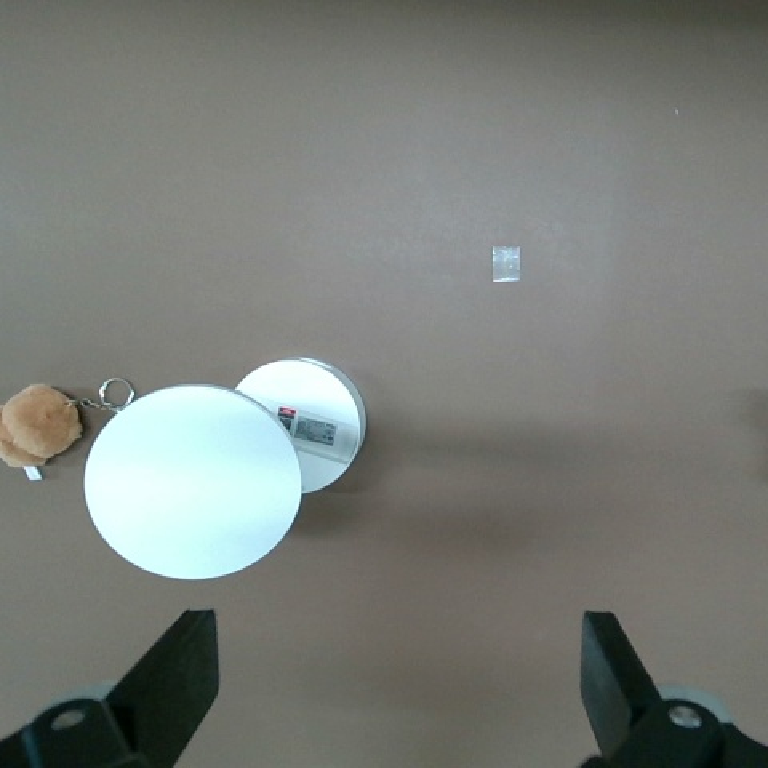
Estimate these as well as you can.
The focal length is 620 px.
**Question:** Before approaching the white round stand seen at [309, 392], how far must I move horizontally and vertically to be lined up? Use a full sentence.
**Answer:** To face the white round stand seen at [309, 392] head-on, the hand should translate 10.2 cm left and 2.8 cm up.

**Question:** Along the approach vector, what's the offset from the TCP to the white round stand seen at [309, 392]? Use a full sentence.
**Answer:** The approach-axis offset between the TCP and the white round stand seen at [309, 392] is 37.0 cm.

